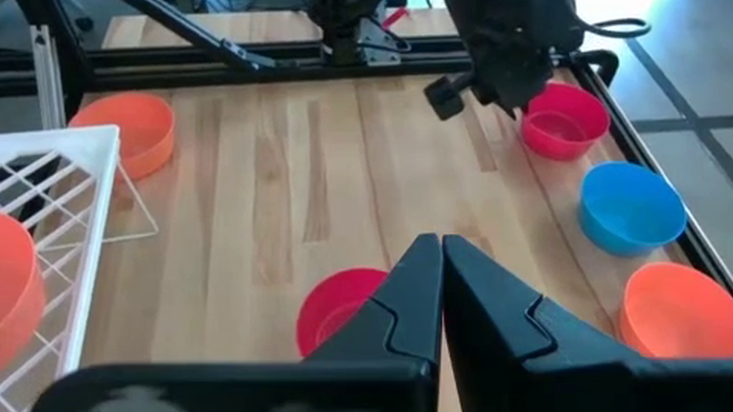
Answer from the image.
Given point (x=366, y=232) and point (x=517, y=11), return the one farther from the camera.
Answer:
point (x=366, y=232)
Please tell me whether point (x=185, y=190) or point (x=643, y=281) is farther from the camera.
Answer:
point (x=185, y=190)
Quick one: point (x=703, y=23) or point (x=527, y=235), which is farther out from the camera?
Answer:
point (x=703, y=23)
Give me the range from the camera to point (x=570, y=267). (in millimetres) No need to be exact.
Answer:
550
